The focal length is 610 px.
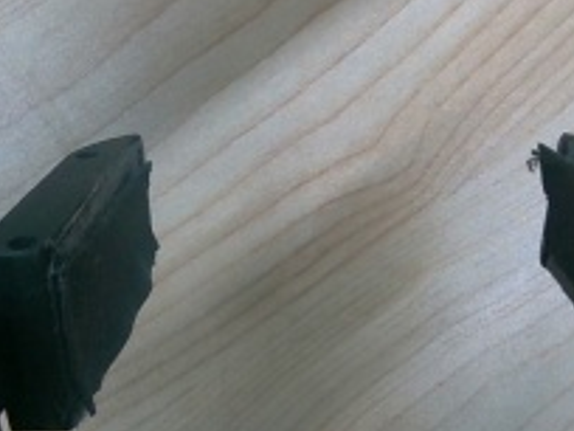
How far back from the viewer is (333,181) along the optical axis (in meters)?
0.132

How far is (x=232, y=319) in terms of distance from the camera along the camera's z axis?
0.427 feet

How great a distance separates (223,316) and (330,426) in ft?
0.106

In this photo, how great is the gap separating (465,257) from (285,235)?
0.130ft

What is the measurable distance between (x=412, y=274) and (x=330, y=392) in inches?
1.20

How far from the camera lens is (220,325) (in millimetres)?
130

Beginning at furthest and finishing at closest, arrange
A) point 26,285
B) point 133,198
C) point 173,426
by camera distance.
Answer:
point 173,426
point 133,198
point 26,285

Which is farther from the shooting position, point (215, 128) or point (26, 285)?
point (215, 128)

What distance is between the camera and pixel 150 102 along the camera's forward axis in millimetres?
132

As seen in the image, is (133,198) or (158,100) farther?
(158,100)

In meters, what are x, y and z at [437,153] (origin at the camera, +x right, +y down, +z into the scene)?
(0.033, -0.014, 0.134)

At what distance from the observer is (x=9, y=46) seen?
13.1 centimetres

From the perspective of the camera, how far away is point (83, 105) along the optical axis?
131mm

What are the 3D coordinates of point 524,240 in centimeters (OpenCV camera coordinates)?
(5.3, 0.6, 13.3)

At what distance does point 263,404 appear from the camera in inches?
5.10

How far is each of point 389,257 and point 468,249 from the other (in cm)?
1.8

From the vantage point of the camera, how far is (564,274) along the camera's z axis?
10.1cm

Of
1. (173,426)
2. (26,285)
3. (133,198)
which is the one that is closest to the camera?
(26,285)

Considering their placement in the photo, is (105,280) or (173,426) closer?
(105,280)

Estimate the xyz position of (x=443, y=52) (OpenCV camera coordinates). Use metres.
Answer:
(0.035, -0.037, 0.135)

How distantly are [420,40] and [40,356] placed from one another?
10.2 cm

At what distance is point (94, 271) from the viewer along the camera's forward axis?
0.082 metres

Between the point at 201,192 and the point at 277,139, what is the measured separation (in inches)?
0.79
